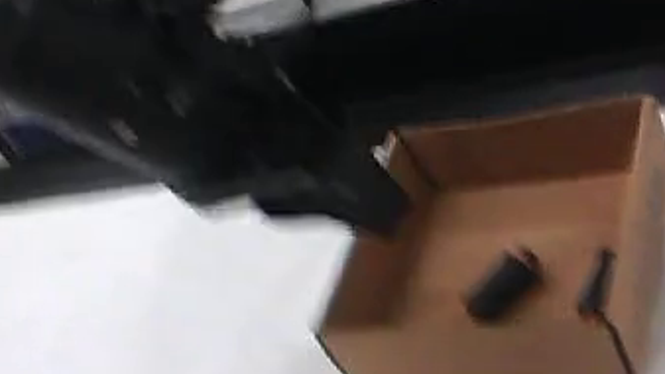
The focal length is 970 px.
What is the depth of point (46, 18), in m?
0.319
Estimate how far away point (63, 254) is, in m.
0.700
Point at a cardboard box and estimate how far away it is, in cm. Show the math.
Location: (565, 184)
Edges: (357, 241), (662, 241)
Size in the image = 662 − 357 = 305 px
True size ≈ 15.2 cm
Distance = focal length × true size ÷ size in the image = 970 × 15.2 ÷ 305 = 48.3 cm
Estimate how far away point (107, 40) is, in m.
0.334
